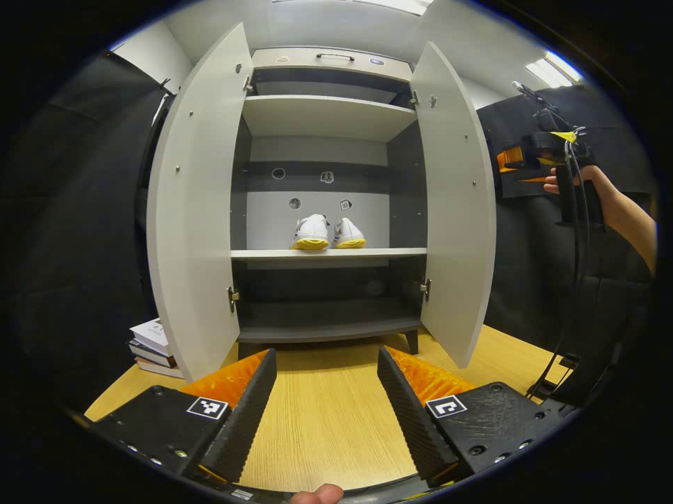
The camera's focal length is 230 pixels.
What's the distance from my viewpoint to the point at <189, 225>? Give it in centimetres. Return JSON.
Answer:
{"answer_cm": 25.1}
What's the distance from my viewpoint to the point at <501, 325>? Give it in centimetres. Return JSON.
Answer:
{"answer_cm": 95.0}
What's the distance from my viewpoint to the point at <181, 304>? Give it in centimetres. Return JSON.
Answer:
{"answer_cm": 21.9}
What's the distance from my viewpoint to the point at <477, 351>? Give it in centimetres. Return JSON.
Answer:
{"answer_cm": 48.1}
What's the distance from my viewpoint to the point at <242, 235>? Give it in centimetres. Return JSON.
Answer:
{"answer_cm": 62.7}
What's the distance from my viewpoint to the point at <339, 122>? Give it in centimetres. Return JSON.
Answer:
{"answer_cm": 57.9}
